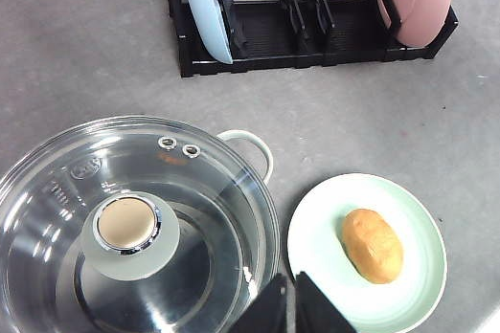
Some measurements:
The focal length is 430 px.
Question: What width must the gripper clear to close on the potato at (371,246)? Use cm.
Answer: 6.6 cm

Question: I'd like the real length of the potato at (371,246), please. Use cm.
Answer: 9.7 cm

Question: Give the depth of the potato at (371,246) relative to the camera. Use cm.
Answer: 51.0 cm

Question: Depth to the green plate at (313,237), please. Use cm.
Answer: 55.1 cm

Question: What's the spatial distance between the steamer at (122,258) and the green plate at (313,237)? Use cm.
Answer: 27.3 cm

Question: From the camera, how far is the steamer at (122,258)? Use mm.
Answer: 325 mm

